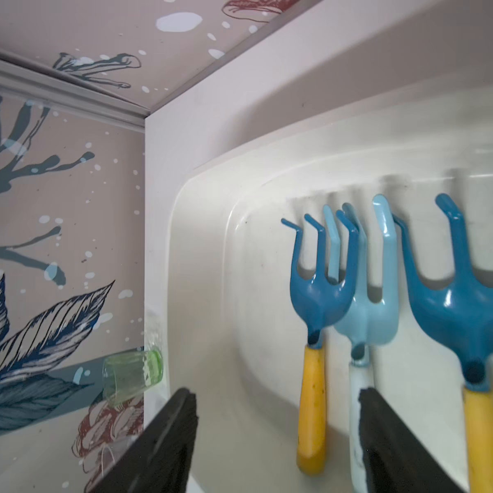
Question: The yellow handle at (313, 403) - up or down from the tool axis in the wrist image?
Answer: down

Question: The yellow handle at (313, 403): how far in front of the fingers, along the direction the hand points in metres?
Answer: ~0.093 m

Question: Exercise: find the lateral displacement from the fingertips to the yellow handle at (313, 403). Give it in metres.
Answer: 0.033 m to the right

